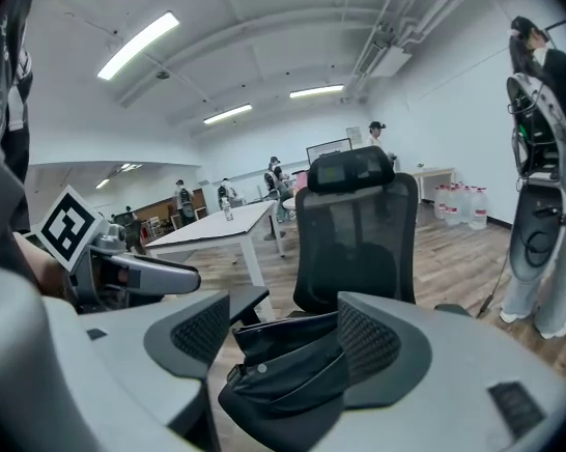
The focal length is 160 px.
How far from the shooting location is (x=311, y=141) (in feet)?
14.317

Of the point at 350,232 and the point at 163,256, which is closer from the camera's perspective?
the point at 350,232

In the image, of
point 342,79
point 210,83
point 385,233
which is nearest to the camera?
point 385,233

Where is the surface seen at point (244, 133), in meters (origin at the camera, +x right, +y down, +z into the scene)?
(-1.259, -2.981, 4.464)

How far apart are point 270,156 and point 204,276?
13.097 ft

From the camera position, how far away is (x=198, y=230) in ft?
3.482

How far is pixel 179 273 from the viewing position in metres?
0.148

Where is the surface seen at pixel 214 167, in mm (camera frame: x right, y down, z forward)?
(-2388, -1998, 4908)

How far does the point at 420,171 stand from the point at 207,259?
3.596 meters

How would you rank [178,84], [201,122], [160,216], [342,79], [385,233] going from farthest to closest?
1. [160,216]
2. [201,122]
3. [342,79]
4. [178,84]
5. [385,233]

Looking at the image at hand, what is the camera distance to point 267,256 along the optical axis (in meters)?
2.227

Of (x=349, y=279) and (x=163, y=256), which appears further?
(x=163, y=256)

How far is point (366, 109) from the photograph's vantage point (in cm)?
383.4

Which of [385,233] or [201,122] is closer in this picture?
[385,233]

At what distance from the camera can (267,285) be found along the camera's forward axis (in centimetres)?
157.7

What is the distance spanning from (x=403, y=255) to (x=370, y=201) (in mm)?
241

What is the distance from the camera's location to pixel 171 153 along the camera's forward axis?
350.5cm

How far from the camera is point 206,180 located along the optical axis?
199.01 inches

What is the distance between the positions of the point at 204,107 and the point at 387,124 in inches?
194.34

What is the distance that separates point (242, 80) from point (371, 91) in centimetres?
362.2

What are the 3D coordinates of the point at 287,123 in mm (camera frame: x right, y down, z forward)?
(153, -3148, 4260)

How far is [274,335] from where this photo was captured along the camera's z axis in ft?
0.961

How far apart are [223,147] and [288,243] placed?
13.621 feet
